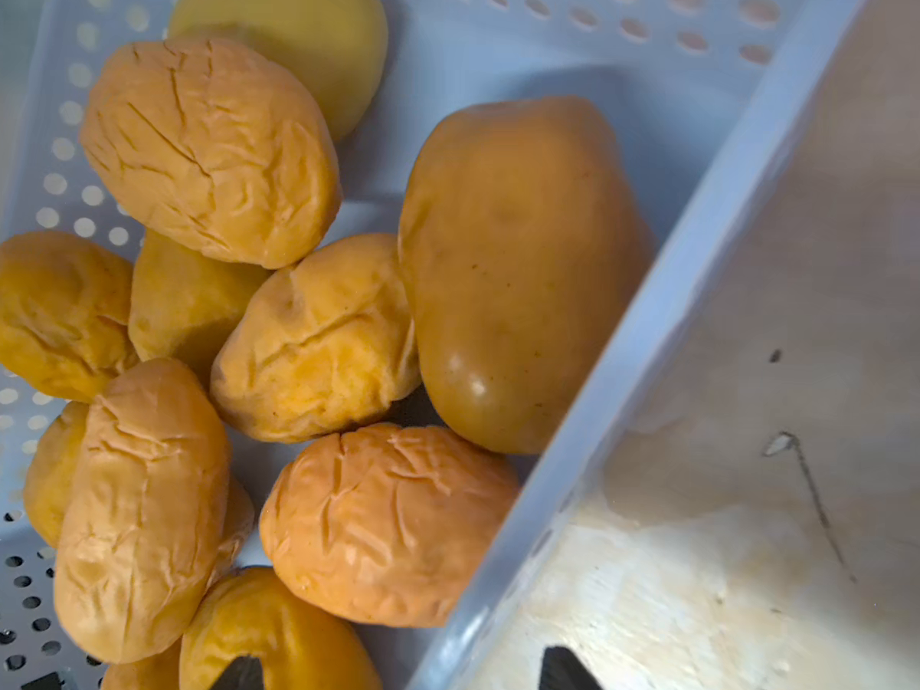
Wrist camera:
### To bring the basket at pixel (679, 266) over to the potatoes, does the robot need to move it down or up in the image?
down

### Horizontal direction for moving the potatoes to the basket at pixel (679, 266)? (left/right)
right

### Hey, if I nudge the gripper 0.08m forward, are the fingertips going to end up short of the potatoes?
No

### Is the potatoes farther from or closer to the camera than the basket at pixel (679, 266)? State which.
farther

